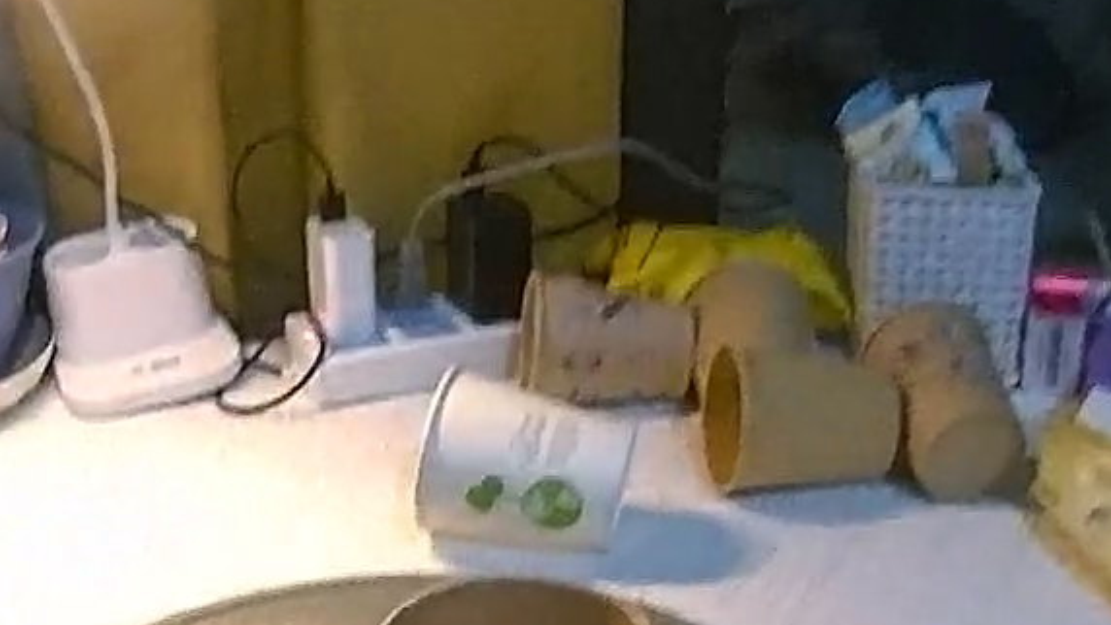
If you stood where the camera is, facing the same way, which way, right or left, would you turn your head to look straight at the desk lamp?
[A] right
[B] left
[B]
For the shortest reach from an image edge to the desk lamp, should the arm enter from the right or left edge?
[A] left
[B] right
[A]
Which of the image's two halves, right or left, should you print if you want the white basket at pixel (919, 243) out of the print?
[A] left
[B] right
[A]
